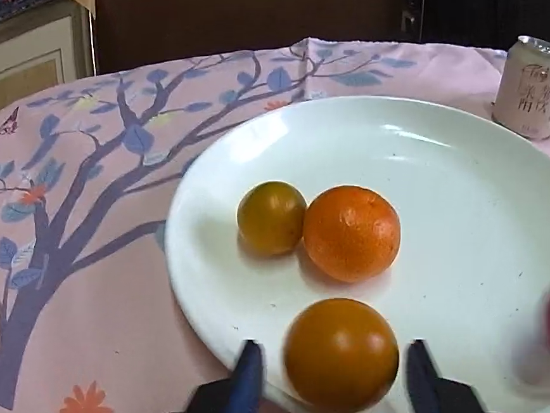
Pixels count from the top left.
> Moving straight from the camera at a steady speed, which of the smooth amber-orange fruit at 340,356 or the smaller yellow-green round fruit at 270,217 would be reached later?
the smaller yellow-green round fruit
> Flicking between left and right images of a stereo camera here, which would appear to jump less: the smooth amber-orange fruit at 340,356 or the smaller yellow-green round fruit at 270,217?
the smaller yellow-green round fruit
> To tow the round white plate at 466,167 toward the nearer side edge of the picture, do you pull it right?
yes
